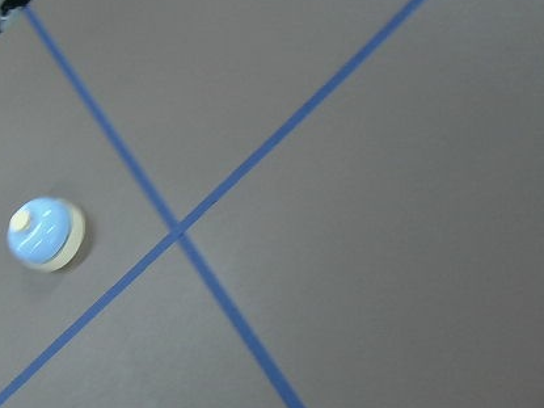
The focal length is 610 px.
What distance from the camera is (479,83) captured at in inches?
17.46

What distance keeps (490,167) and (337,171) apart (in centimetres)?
11.1

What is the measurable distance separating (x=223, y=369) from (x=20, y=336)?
0.713ft

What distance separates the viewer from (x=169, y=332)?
464 millimetres

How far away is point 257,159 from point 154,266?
0.12 m

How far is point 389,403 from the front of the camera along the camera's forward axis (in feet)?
1.20

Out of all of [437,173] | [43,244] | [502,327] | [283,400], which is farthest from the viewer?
[43,244]

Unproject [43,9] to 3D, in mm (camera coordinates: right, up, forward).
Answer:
(-300, 255, 793)

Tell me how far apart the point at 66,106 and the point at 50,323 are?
260 mm

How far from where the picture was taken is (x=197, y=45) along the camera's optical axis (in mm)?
618

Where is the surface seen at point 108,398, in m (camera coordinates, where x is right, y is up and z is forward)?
(-0.125, -0.148, 0.462)

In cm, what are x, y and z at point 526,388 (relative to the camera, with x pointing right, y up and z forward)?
(14.0, -10.2, 33.8)

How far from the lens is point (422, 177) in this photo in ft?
1.41

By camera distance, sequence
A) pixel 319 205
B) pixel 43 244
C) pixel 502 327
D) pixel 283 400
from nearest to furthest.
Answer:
pixel 502 327, pixel 283 400, pixel 319 205, pixel 43 244

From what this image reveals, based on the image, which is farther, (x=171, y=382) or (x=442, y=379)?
(x=171, y=382)

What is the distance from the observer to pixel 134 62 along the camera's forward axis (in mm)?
654

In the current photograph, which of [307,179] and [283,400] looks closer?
[283,400]

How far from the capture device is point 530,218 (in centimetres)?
38.1

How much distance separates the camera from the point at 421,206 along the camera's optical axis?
1.374 feet

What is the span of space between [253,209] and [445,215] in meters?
0.15

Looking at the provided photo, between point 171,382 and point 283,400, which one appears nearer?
point 283,400

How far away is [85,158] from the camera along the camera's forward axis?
0.61 meters

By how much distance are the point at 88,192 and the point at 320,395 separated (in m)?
0.32
